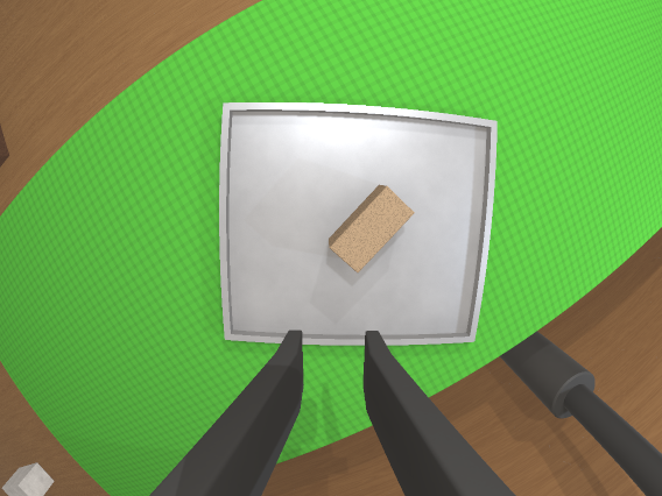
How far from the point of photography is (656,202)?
37.9 centimetres

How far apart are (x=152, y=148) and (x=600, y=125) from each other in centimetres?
57.8

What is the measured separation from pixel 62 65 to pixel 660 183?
75.95 inches

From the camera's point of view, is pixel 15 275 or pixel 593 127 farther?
pixel 15 275

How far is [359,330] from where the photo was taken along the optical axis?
1.310 feet

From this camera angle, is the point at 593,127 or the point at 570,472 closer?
the point at 593,127

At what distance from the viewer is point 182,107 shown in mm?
346

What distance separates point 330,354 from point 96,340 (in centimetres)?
32.9

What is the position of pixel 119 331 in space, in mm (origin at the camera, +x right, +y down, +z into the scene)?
(-283, 113, 399)

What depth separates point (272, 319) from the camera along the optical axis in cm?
39.4

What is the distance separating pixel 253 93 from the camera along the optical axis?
0.35 meters

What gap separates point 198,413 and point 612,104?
0.73m

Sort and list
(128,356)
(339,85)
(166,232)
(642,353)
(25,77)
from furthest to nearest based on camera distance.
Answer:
(25,77) > (642,353) > (128,356) > (166,232) > (339,85)

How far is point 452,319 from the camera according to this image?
1.313ft

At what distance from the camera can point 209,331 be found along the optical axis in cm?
40.0

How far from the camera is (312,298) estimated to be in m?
0.39

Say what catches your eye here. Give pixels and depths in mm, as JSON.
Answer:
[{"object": "tray", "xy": [317, 188], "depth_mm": 365}, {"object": "box", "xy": [370, 227], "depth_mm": 324}]

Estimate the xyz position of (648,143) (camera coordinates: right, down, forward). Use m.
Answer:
(0.488, -0.157, 0.360)
